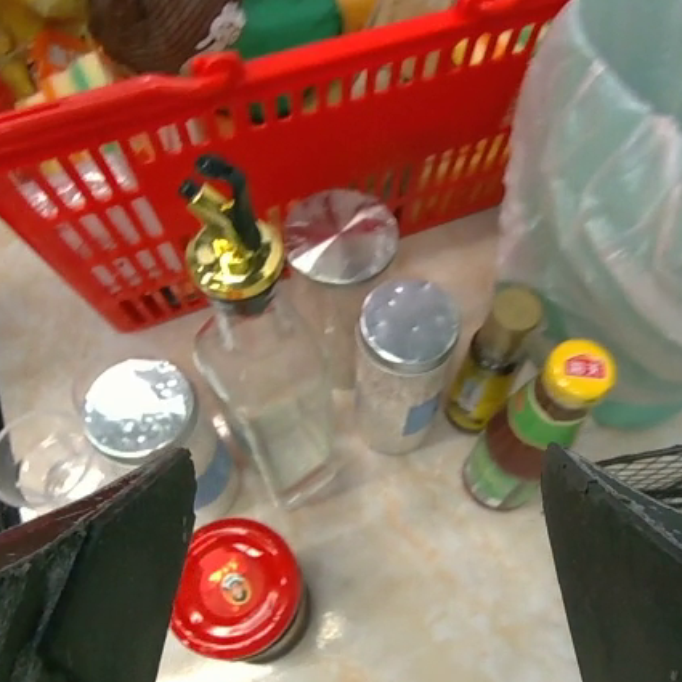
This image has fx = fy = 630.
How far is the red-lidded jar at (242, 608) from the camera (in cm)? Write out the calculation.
Real size ≈ 6.3 cm
Endpoints: (229, 661), (264, 525)
Size in pixels = √((264 − 229)² + (661 − 525)²) = 140 px
Depth = focal length × real size / size in pixels = 630 × 6.3 / 140 = 28.4 cm
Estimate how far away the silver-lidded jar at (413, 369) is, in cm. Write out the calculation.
Real size ≈ 5.2 cm
Endpoints: (358, 354), (445, 378)
Size in pixels = √((445 − 358)² + (378 − 354)²) = 90 px
Depth = focal length × real size / size in pixels = 630 × 5.2 / 90 = 36.4 cm
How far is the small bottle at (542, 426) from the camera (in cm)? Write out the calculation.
Real size ≈ 4.1 cm
Endpoints: (507, 402), (570, 445)
Size in pixels = √((570 − 507)² + (445 − 402)²) = 76 px
Depth = focal length × real size / size in pixels = 630 × 4.1 / 76 = 34.0 cm
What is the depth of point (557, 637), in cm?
42.6
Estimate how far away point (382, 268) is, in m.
0.36
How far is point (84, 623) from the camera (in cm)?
9.1
